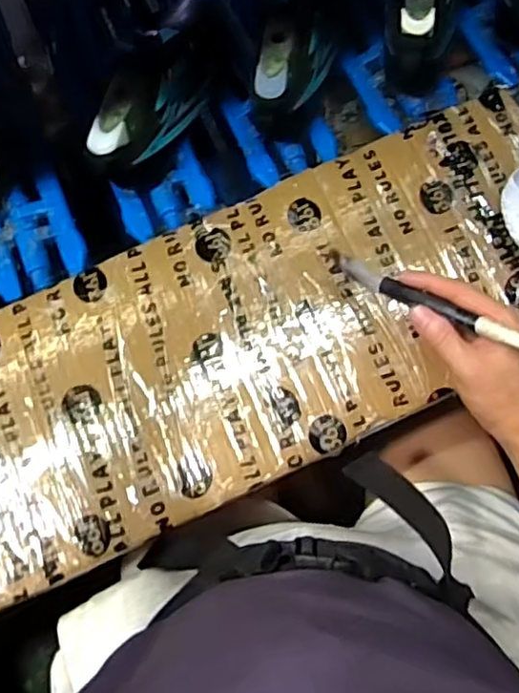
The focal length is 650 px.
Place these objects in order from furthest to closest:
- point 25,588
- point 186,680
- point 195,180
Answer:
point 195,180 → point 25,588 → point 186,680

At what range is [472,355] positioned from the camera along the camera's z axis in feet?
1.541

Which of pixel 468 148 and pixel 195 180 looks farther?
pixel 195 180

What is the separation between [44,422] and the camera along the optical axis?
0.574m

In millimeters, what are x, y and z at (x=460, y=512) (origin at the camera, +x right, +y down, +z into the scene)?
(183, 144, 595)

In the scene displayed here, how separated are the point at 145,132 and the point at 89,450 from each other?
28.8cm

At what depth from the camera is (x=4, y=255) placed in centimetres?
65.5

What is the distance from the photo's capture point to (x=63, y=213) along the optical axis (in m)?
0.666

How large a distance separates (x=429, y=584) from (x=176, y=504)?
0.214m

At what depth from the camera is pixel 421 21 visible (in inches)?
21.82

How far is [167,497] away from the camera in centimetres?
55.5

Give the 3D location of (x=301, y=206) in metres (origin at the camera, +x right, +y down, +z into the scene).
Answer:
(0.040, -0.135, 0.591)

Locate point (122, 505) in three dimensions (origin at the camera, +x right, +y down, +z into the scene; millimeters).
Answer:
(-111, 125, 557)

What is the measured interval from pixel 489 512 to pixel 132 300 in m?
0.378

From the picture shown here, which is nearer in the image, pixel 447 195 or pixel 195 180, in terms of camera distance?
pixel 447 195

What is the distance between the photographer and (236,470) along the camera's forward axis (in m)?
0.556

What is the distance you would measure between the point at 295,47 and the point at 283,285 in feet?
0.739

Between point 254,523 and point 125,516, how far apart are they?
147mm

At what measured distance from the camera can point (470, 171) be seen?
0.586 metres

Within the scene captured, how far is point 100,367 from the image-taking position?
578mm

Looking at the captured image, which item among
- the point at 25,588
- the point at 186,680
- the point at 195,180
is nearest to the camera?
the point at 186,680

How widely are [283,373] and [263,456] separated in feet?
0.234
